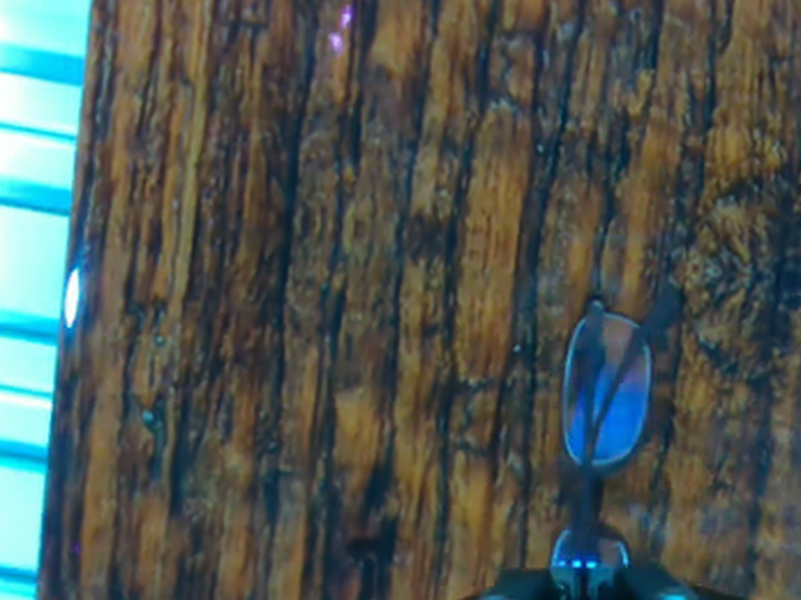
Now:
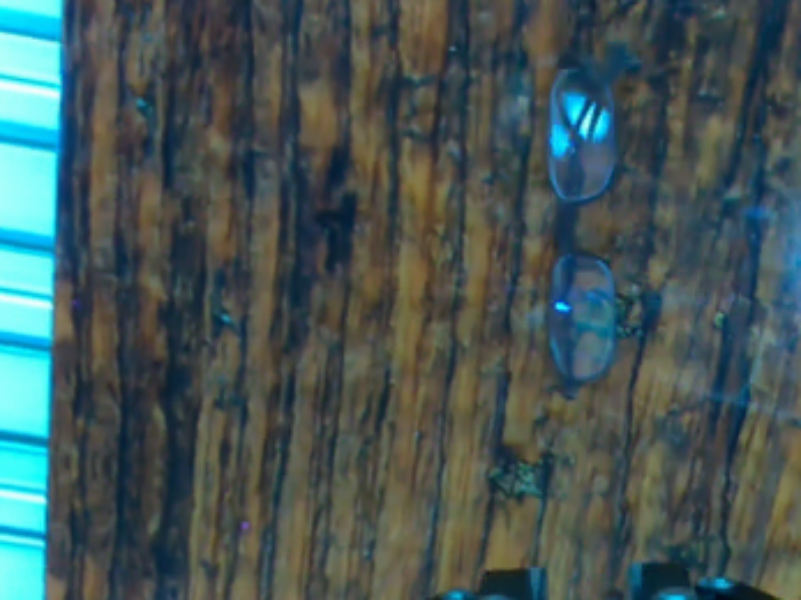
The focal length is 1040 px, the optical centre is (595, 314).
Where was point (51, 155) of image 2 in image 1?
[39, 475]
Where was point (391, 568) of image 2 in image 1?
out of view
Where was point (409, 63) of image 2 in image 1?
[466, 365]
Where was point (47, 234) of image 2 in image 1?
[27, 568]
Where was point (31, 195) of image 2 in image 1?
[11, 521]
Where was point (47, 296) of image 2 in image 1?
out of view
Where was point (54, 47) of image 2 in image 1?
[50, 351]
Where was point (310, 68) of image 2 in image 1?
[349, 371]
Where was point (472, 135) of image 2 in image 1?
[537, 446]
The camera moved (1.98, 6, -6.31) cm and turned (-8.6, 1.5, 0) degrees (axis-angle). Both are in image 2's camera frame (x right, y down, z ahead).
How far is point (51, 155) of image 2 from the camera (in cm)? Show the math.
Same point in image 1: (39, 475)
Lens distortion: small
With the camera's turn undone = (39, 475) rotated by (8.6, -1.5, 0) degrees = (10, 319)
Parallax in y = 319 − 155 = 164 px
Pixels from centre = 319 − 314 = 5 px
Depth = (focal length × move down − pixels from centre × move ahead) ÷ parallax = (1040 × 6 − 5 × (-6.31)) ÷ 164 = (6240 − (-31.55)) ÷ 164 = 6271.55 ÷ 164 = 38.2 cm
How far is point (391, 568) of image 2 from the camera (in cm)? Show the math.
Same point in image 1: out of view, so can't triangulate
Estimated depth ≈ 43.2 cm
